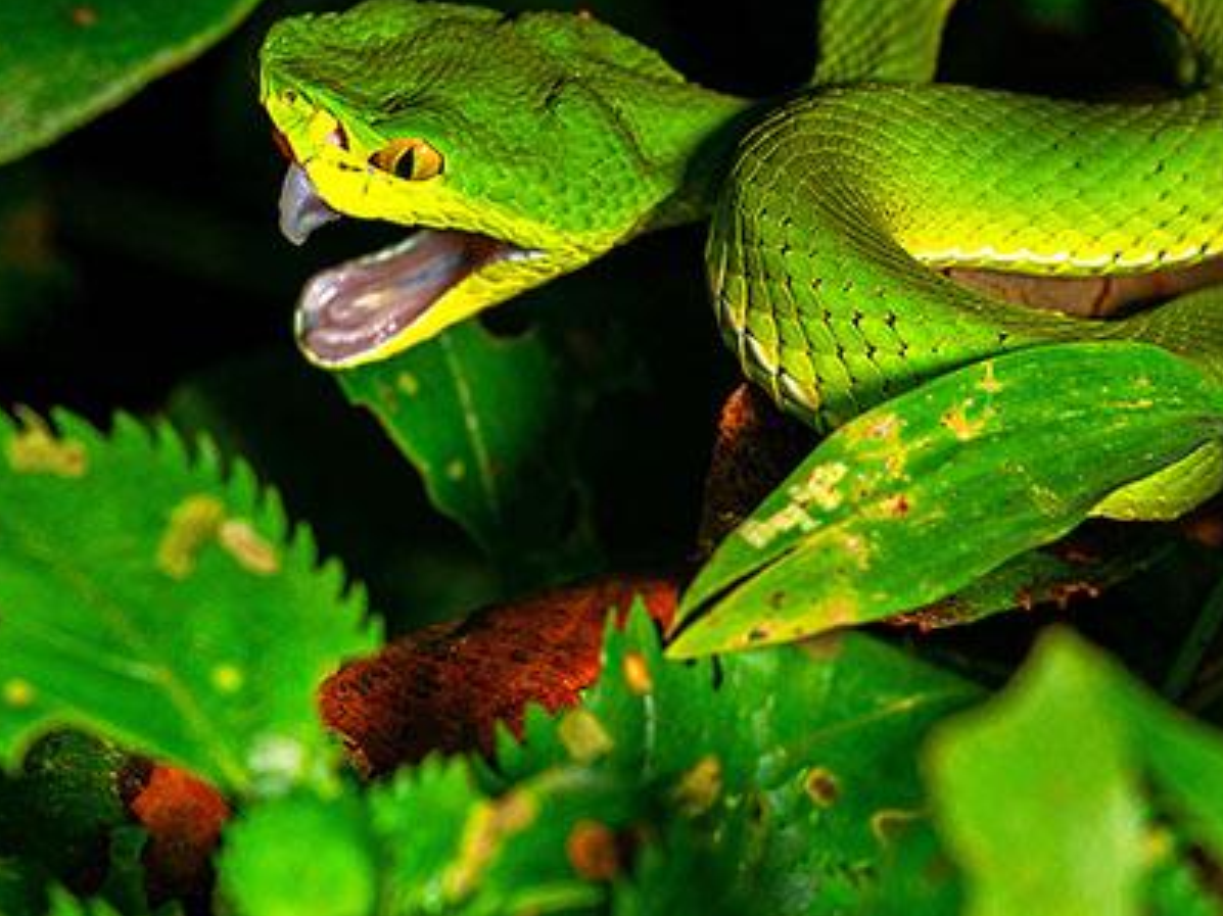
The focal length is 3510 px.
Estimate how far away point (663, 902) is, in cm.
23.6
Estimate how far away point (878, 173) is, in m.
0.332
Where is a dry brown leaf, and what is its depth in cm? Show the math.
Pixel: (479, 672)
Opposite edges: (338, 733), (672, 589)
Apparent span = √((672 - 338)² + (733 - 589)²) = 364 px
Physical span ≈ 3.1 cm
Depth = focal length × physical span / apparent span = 3510 × 3.1 / 364 = 29.9 cm
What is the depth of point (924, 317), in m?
0.307
